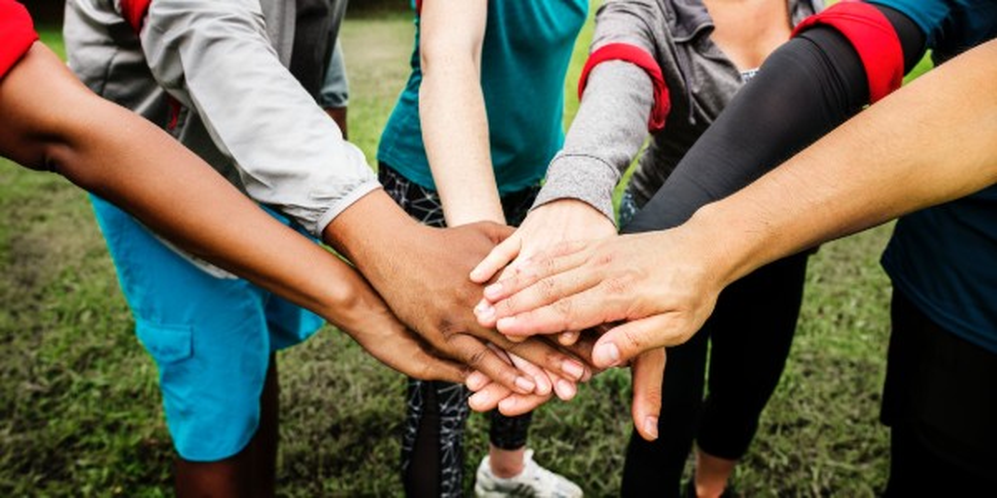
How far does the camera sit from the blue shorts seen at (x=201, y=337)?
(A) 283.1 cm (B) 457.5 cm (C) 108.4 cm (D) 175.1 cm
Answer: C
